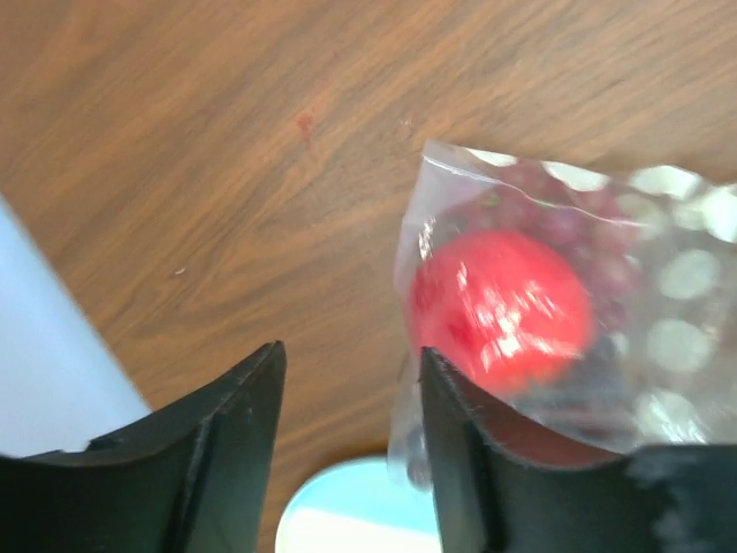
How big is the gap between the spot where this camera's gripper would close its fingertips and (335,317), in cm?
15.2

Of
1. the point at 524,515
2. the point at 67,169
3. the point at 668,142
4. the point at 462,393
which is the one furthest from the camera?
the point at 67,169

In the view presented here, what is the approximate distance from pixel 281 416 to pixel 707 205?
0.974 feet

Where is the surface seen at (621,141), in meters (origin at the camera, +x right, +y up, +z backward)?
(0.129, 0.073, -0.234)

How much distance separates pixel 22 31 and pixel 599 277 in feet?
1.29

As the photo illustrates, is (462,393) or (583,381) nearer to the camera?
(462,393)

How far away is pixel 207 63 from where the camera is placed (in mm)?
273

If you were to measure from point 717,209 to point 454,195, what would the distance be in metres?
0.14

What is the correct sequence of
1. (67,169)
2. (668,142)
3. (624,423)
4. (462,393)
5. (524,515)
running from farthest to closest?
(67,169) → (624,423) → (668,142) → (462,393) → (524,515)

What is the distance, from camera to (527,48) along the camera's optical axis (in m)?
0.23

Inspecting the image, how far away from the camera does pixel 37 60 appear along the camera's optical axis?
0.30 meters

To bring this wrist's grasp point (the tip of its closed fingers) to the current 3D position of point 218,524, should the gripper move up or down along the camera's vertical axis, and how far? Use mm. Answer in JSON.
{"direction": "down", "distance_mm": 20}

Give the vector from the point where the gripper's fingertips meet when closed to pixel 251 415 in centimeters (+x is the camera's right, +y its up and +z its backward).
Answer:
(-2.0, -0.6, 4.7)

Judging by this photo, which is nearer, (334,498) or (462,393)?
(462,393)

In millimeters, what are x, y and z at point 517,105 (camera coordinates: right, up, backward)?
(76, 94, -241)

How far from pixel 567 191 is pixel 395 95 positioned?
0.11 metres

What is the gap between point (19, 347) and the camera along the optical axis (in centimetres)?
33.3

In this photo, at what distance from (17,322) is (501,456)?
401 millimetres

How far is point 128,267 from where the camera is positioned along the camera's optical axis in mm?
326

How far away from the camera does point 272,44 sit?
0.856 feet

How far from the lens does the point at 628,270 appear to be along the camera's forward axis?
0.24 meters

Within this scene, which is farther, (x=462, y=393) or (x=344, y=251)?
(x=344, y=251)

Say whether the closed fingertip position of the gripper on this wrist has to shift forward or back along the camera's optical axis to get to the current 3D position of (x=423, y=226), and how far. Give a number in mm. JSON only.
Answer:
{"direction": "forward", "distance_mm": 122}

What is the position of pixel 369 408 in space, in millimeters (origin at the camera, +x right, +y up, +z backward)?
(-5, -89, -312)

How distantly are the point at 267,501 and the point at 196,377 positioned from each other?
0.12m

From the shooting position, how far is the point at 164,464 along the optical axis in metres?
0.06

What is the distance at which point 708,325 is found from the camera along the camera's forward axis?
0.803 ft
